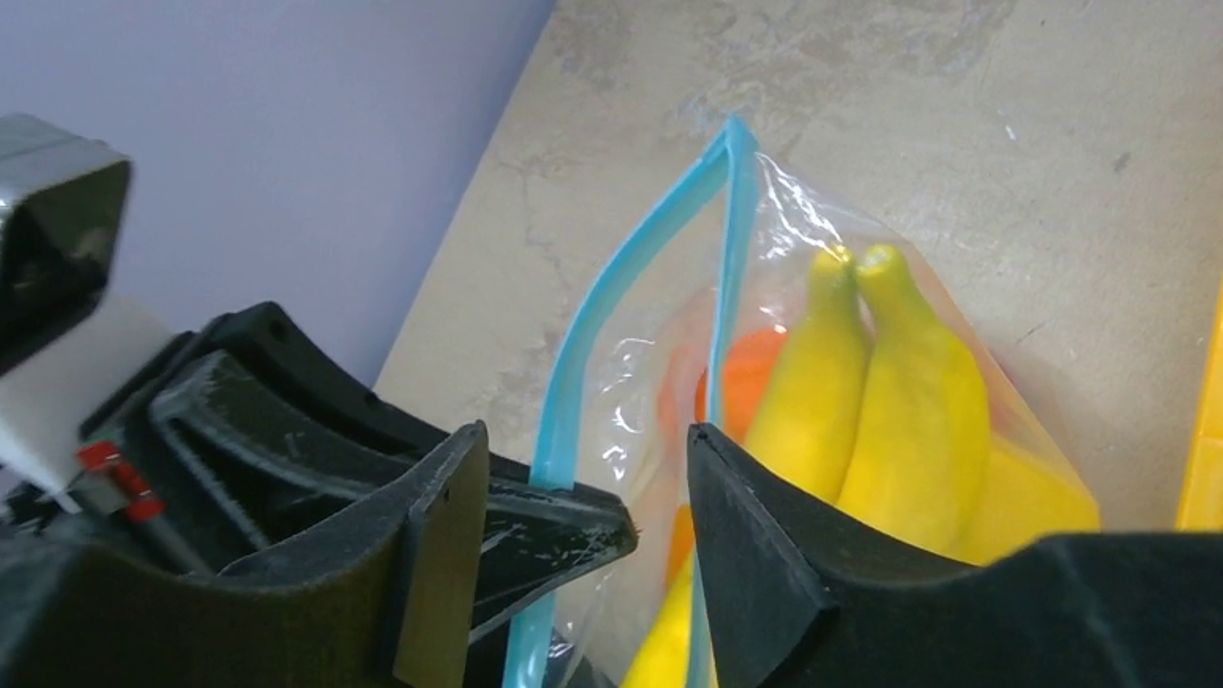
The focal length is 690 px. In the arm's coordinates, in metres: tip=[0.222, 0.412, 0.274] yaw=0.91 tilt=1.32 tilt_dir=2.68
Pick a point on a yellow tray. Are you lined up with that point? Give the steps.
Yellow tray: at (1219, 475)
Where the gripper would land if lowered straight down: (912, 558)
Gap right in the image ≈ 0.118 m
Gap up in the image ≈ 0.012 m
Image right, in the arm's axes = (cos(yaw), sin(yaw)) = (cos(0.91), sin(0.91)) = (0.614, 0.790)
Image up, in the arm's axes = (-sin(yaw), cos(yaw)) = (-0.790, 0.614)
Move = gap right × image right + gap up × image up = 0.118 × (0.614, 0.790) + 0.012 × (-0.790, 0.614) = (0.063, 0.101) m
Target = tip + move = (0.222, 0.412) + (0.063, 0.101) = (0.285, 0.513) m
Distance to move = √(0.063² + 0.101²) = 0.119 m
Lined up (within 0.02 m)? 0.119 ≥ 0.02, so no
